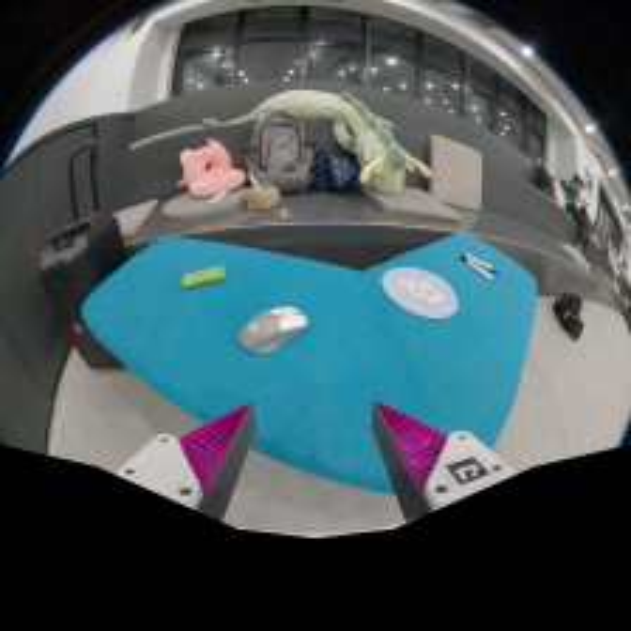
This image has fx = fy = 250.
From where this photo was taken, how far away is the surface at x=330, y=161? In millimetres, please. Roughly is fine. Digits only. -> 1053
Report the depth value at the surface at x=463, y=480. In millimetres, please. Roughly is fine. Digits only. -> 63
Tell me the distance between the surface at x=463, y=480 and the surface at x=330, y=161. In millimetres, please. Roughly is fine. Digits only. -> 1285
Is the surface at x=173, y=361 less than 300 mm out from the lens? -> Nope
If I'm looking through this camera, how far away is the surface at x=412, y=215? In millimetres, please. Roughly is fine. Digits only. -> 1006
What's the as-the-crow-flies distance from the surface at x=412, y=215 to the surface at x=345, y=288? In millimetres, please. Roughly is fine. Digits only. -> 710
